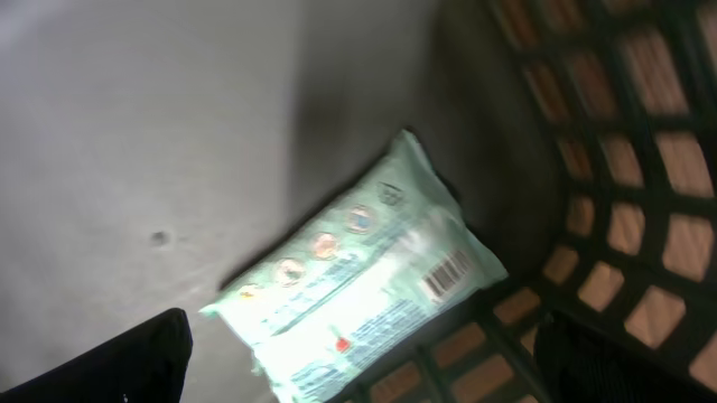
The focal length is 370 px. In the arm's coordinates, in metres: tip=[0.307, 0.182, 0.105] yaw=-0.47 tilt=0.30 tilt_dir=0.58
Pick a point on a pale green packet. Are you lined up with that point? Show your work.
Pale green packet: at (384, 262)
Where the gripper would land: (335, 251)
Error right in the picture ≈ 0.021 m
Error up in the picture ≈ -0.005 m
Picture right, in the arm's axes = (cos(yaw), sin(yaw)) = (cos(-0.47), sin(-0.47)) = (0.892, -0.453)
Picture up, in the arm's axes = (-sin(yaw), cos(yaw)) = (0.453, 0.892)
Move = error right × picture right + error up × picture up = 0.021 × (0.892, -0.453) + (-0.005) × (0.453, 0.892) = (0.016, -0.014) m
Target = tip + move = (0.307, 0.182) + (0.016, -0.014) = (0.323, 0.168) m
Distance to move = √(0.016² + (-0.014)²) = 0.021 m
Lined up (within 0.02 m)? 0.021 ≥ 0.02, so no
